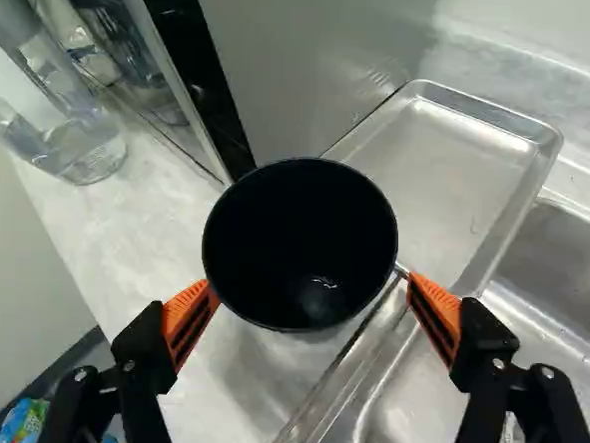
Prompt: From the camera's point of view, is the surface at (378, 346) more than 0.1 m away? Reply YES or NO.
Response: YES

Prompt: What's the range from the camera to the tray at (443, 159)? No need to be exact. Write can't see it for anything that's not in the picture.
Response: approximately 0.34 m

Prompt: Please identify which of the cup at (299, 246) and the surface at (490, 77) is nearest the camera. Write can't see it for anything that's not in the picture.
Response: the cup at (299, 246)

